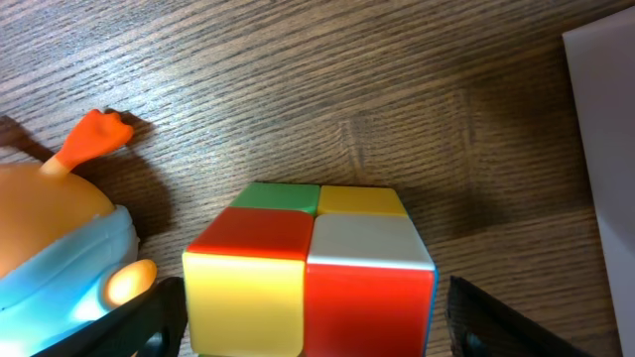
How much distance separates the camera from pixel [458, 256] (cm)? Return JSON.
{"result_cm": 11.6}

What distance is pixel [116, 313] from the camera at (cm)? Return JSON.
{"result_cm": 6.9}

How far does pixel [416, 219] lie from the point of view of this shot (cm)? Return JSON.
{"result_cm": 11.3}

